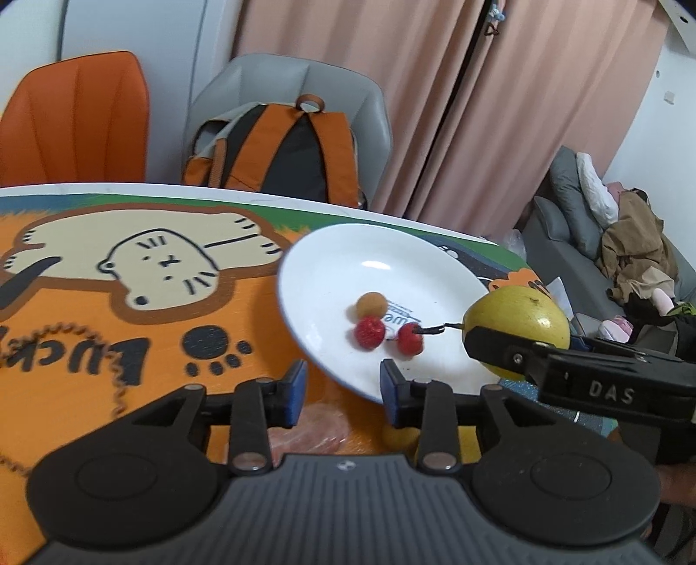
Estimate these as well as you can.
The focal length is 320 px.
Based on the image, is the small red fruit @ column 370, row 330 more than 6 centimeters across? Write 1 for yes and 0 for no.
0
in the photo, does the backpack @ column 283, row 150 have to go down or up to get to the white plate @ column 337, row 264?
Down.
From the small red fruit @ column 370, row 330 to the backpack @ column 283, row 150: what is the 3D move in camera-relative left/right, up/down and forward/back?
13.9 centimeters left; 30.3 centimeters up; 33.5 centimeters forward.
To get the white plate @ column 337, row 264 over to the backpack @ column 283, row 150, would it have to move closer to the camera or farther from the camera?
Farther.
